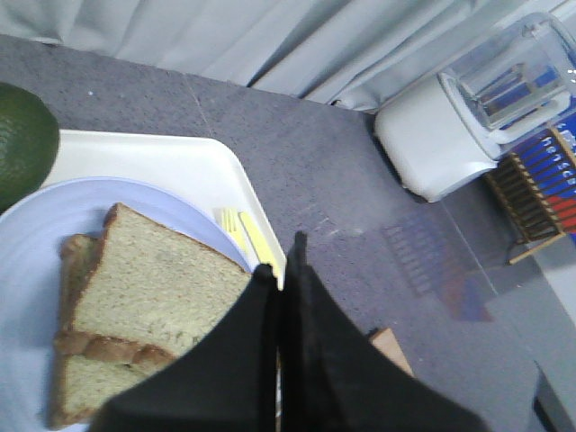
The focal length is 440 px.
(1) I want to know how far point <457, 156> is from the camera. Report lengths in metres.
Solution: Its depth is about 0.780 m.
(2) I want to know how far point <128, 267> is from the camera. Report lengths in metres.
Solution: Its depth is about 0.280 m.
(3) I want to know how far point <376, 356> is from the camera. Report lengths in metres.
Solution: Its depth is about 0.076 m.
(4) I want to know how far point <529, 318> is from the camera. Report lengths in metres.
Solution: Its depth is about 1.068 m.
